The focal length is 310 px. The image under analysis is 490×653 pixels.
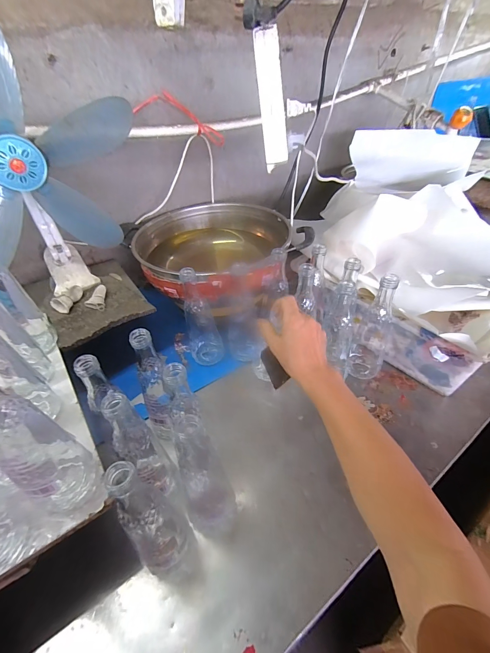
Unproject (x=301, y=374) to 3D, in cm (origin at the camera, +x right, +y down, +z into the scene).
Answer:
(7.3, 6.2, 39.5)

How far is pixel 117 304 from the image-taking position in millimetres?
590

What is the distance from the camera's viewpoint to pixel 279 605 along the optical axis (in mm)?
358

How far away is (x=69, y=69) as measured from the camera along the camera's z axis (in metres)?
0.532

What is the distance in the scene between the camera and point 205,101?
0.683 metres

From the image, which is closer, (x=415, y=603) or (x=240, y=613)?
(x=415, y=603)

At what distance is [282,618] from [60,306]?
0.569 m

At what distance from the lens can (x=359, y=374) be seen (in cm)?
61.0

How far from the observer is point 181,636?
343 mm

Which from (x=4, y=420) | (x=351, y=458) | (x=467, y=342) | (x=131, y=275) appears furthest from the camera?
(x=131, y=275)

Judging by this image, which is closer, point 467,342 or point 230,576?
point 230,576

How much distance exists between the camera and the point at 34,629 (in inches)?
13.66

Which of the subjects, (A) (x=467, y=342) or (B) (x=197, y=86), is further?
(B) (x=197, y=86)

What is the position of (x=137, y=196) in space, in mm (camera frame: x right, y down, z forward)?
(-249, -301, 711)

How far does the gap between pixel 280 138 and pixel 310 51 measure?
491mm

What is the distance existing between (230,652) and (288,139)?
66.5cm

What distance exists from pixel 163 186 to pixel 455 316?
695 mm

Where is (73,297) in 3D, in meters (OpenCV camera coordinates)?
(-0.323, -0.055, 0.582)

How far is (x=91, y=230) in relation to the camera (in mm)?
591

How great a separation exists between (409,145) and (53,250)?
0.908 meters

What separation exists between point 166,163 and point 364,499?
0.737 metres

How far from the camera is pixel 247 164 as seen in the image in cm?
82.9

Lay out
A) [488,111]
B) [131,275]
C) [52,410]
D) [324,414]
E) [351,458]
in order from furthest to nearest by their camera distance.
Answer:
1. [488,111]
2. [131,275]
3. [52,410]
4. [324,414]
5. [351,458]
